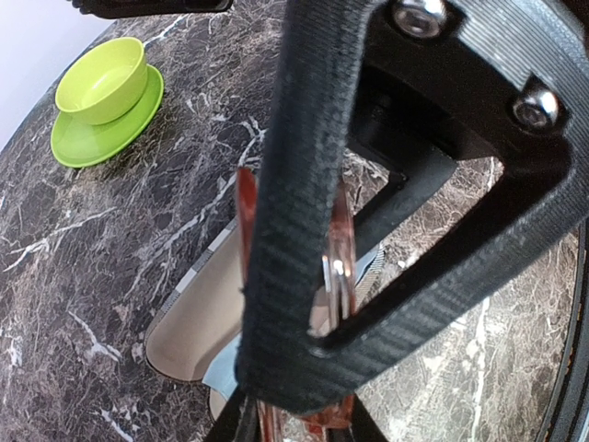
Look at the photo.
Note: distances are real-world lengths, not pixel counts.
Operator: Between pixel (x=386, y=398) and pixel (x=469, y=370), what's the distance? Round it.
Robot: 7 cm
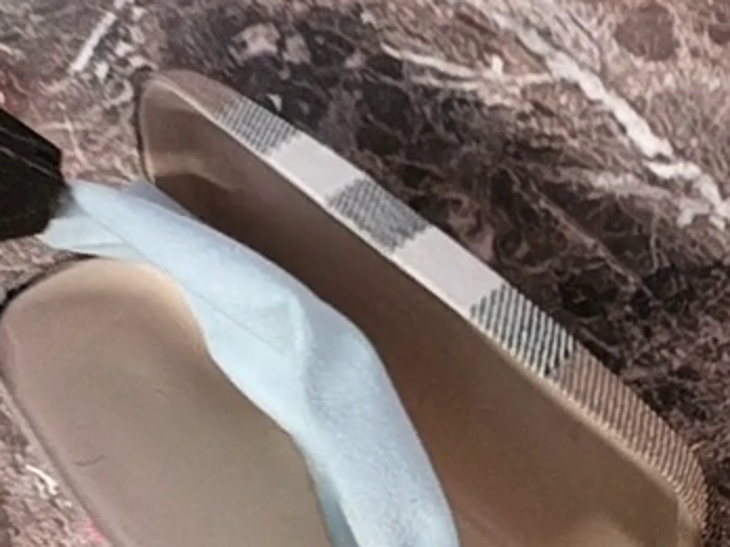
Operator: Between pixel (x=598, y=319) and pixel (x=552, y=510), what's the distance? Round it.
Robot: 5 cm
